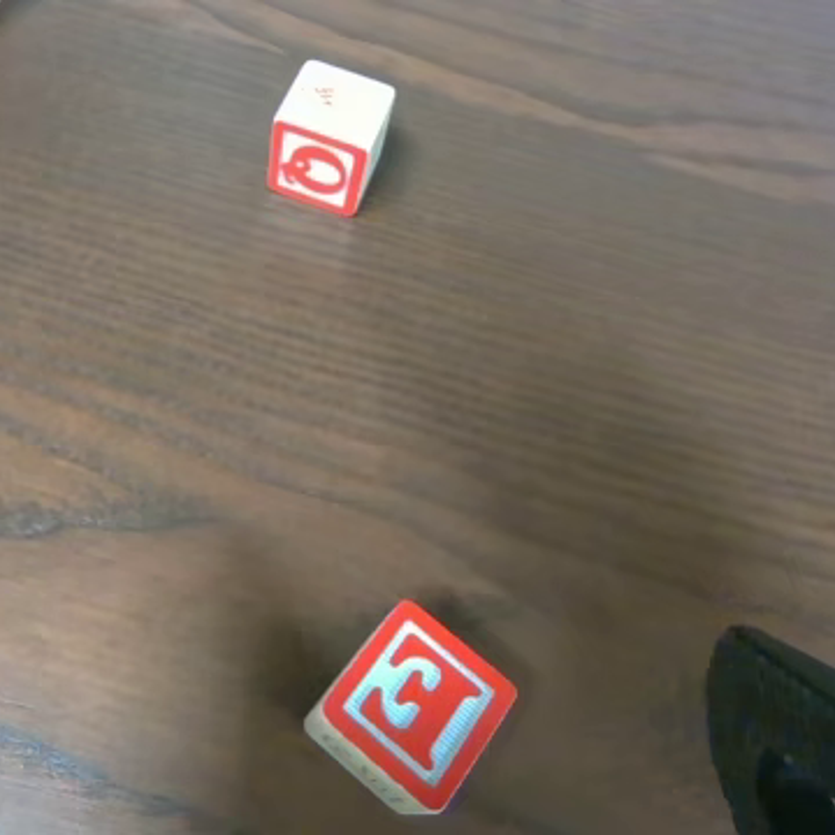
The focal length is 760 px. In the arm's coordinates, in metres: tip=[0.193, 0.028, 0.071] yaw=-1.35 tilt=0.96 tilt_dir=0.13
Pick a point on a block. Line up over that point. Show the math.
Block: at (418, 699)
Spot straight below the gripper: (282, 757)
Error right in the picture ≈ 0.025 m
Error up in the picture ≈ 0.009 m
Picture right, in the arm's axes = (cos(yaw), sin(yaw)) = (cos(-1.35), sin(-1.35)) = (0.219, -0.976)
Picture up, in the arm's axes = (-sin(yaw), cos(yaw)) = (0.976, 0.219)
Move = error right * picture right + error up * picture up = 0.025 * (0.219, -0.976) + 0.009 * (0.976, 0.219) = (0.014, -0.022) m
Target = tip + move = (0.193, 0.028) + (0.014, -0.022) = (0.207, 0.006) m
Distance to move = sqrt(0.014^2 + (-0.022)^2) = 0.026 m
Lined up before the move (within 0.02 m)? 0.026 >= 0.02, so no
